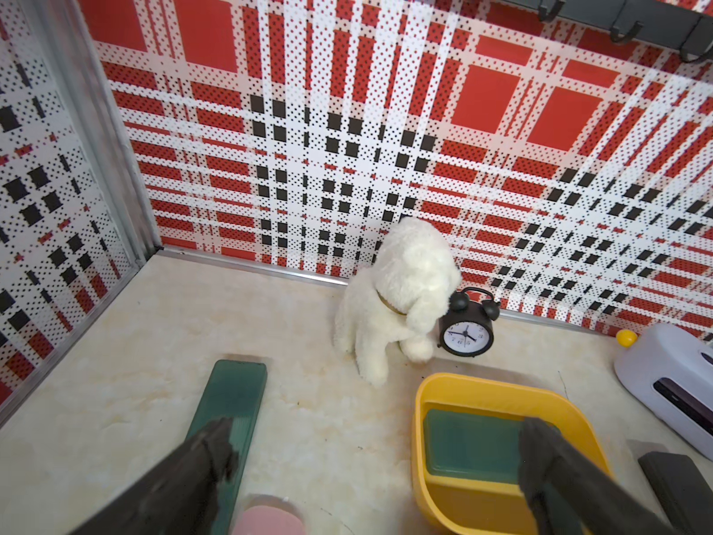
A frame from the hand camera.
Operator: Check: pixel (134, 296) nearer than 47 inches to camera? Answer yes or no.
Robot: yes
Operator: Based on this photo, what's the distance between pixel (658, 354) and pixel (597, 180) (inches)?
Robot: Around 11.2 inches.
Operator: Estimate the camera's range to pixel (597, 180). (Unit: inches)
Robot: Approximately 17.7 inches.
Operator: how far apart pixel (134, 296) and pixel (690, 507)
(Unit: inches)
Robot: The distance is about 33.0 inches.
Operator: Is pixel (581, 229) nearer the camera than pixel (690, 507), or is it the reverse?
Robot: It looks like pixel (690, 507) is nearer.
